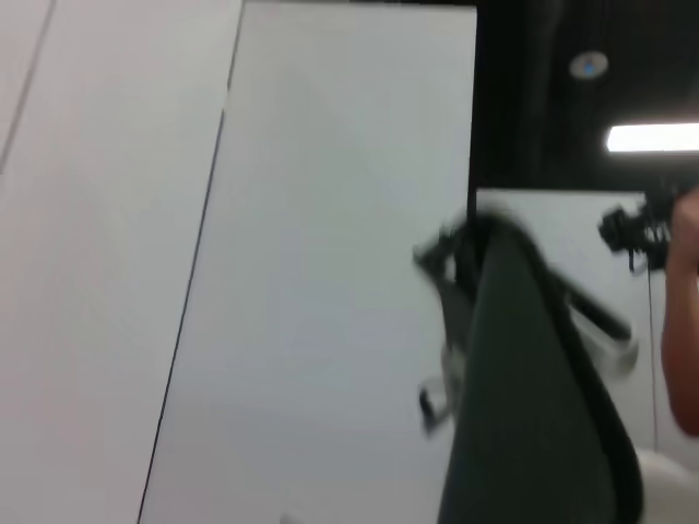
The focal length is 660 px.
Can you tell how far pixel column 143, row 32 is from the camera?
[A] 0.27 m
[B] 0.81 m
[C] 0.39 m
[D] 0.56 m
[B] 0.81 m
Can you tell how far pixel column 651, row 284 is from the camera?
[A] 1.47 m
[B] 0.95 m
[A] 1.47 m
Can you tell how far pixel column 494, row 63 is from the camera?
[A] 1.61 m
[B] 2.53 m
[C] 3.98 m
[C] 3.98 m
